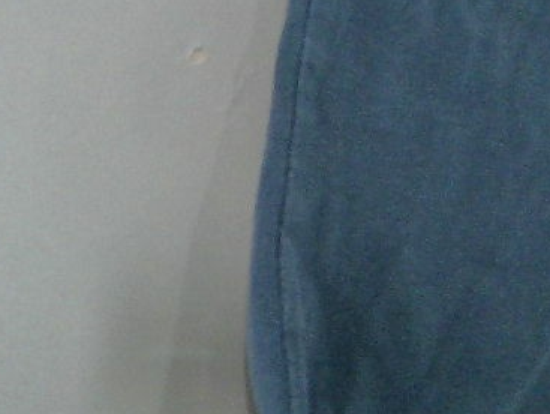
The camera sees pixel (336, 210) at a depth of 7.0 inches.
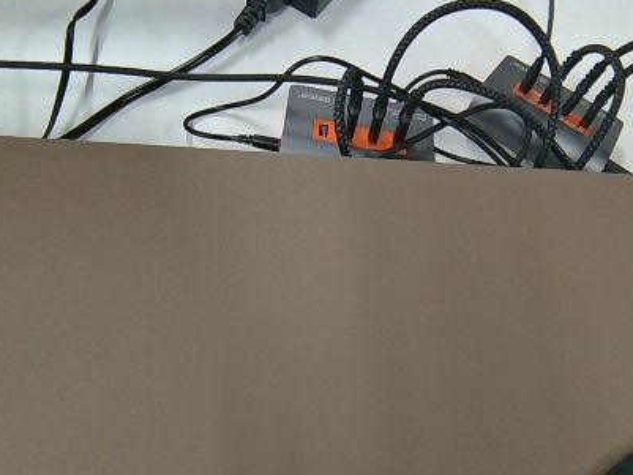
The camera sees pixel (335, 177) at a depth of 13.6 inches.
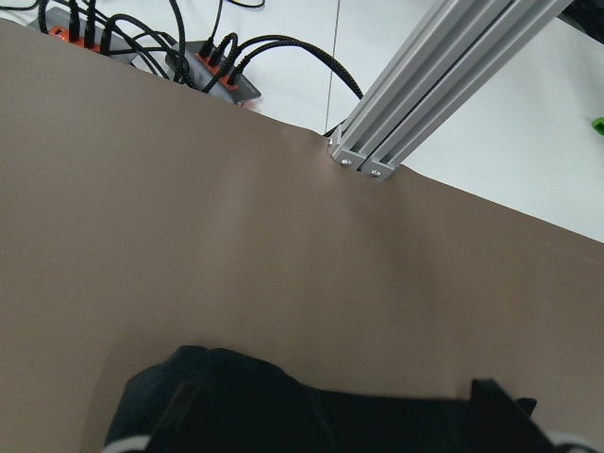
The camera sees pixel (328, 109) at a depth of 23.5 inches.
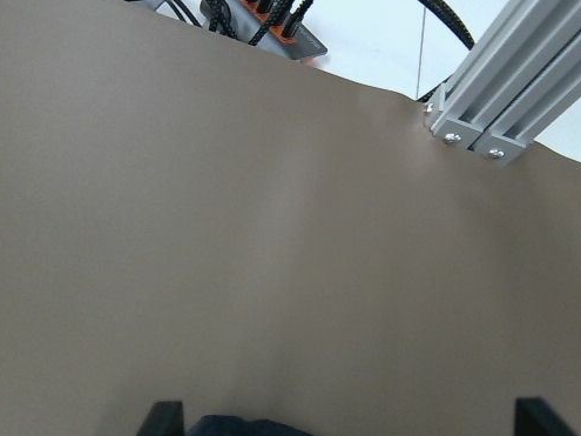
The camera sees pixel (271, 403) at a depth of 9.7 inches.
